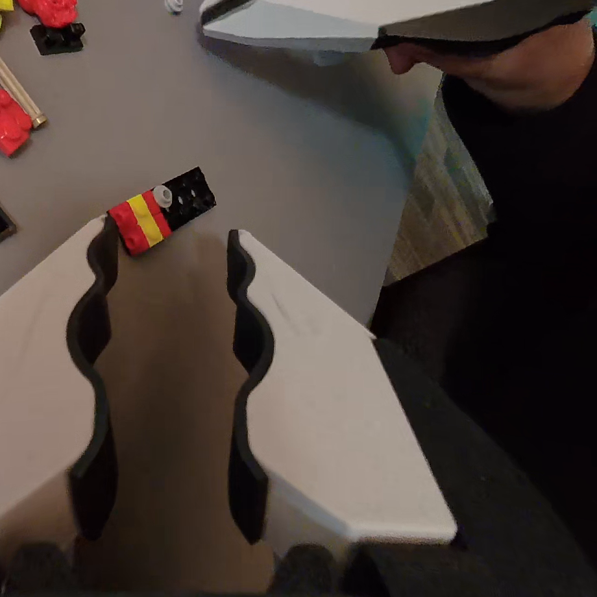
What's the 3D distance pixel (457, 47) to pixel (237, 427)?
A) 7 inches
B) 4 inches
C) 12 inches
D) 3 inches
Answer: A) 7 inches
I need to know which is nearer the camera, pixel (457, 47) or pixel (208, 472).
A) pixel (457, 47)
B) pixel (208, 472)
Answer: B) pixel (208, 472)
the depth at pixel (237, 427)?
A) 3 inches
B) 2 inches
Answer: A) 3 inches
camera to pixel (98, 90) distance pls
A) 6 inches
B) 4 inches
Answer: A) 6 inches
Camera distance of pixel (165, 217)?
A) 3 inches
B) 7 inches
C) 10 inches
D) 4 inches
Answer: B) 7 inches
